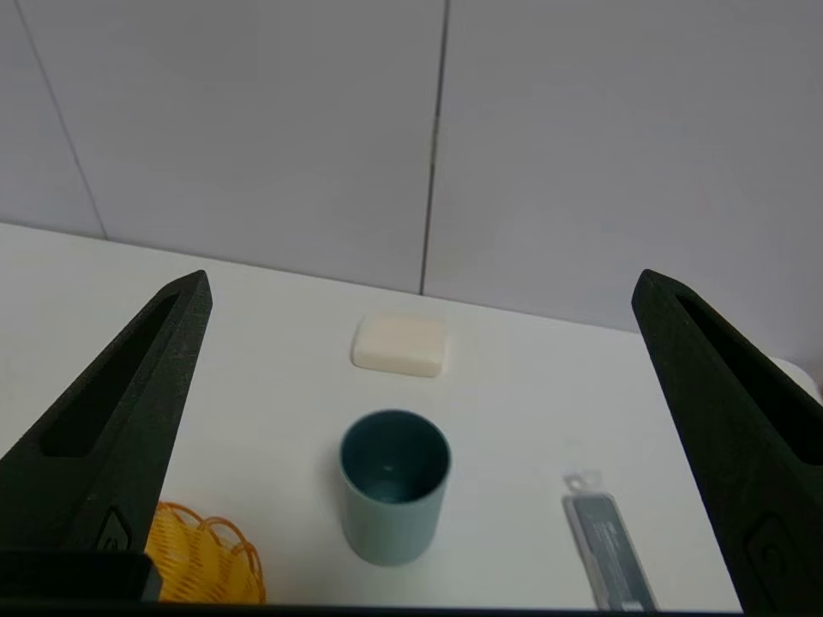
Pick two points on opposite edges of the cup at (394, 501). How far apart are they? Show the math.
Real span ≈ 11.2 cm
Endpoints: (394, 410), (394, 565)
Span in the image = 565 − 410 = 155 px
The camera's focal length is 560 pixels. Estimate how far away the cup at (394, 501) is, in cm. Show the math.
Depth = focal length × real span ÷ span in the image = 560 × 11.2 ÷ 155 = 40.5 cm
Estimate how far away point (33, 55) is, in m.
0.543
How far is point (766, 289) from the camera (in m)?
0.508
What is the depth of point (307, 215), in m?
0.588
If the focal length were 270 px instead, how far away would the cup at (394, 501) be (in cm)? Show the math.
Depth = focal length × real span ÷ span in the image = 270 × 11.2 ÷ 155 = 19.5 cm
